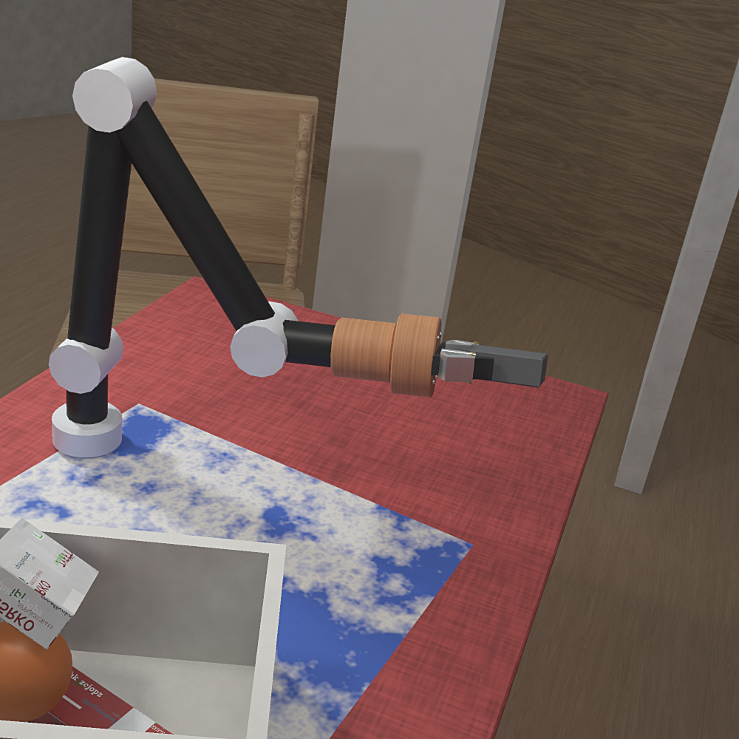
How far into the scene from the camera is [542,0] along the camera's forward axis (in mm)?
3314

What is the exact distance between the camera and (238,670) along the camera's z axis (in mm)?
784

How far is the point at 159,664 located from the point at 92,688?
0.086 m

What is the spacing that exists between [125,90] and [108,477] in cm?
38.9

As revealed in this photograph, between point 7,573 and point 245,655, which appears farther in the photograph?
point 245,655

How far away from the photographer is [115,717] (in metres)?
0.680

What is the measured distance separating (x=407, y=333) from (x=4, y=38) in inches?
155.59

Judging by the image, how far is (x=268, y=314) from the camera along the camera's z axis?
933 mm

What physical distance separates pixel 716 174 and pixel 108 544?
1.636 metres

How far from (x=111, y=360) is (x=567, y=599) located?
1266mm

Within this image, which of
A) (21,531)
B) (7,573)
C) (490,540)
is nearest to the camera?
(7,573)

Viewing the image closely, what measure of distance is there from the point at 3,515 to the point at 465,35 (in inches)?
67.29

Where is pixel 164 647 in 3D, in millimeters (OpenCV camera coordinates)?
(-164, 223, 780)

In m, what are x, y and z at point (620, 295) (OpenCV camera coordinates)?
(0.889, -0.260, 3.444)

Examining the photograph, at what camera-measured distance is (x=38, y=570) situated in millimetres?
656

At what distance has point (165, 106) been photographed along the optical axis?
5.939 feet

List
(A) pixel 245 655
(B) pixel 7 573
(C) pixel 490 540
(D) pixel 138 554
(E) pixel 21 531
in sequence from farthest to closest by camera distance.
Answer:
(C) pixel 490 540, (A) pixel 245 655, (D) pixel 138 554, (E) pixel 21 531, (B) pixel 7 573

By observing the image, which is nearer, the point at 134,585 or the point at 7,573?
the point at 7,573

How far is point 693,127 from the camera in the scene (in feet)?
10.199

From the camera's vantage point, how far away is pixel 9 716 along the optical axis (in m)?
0.641

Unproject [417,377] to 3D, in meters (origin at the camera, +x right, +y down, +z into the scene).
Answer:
(0.045, 0.007, 0.901)

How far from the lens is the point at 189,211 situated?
0.887 metres

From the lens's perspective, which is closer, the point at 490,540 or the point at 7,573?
the point at 7,573
